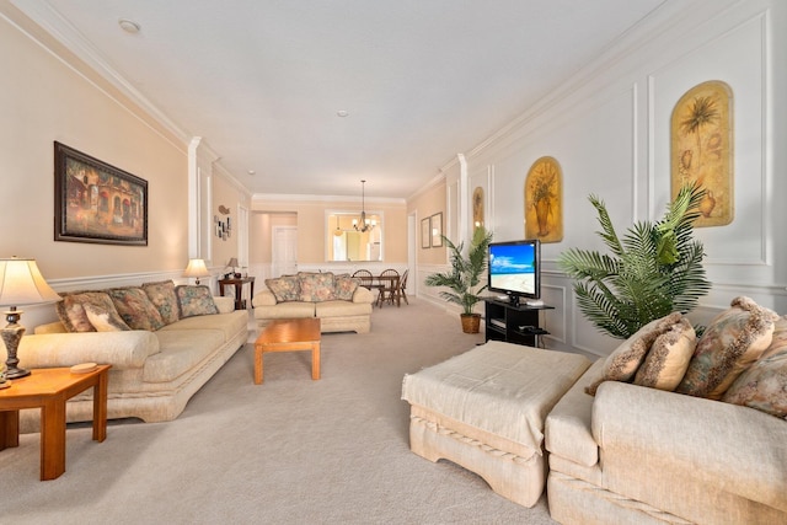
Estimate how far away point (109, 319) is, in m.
2.29
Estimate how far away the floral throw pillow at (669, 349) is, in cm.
126.8
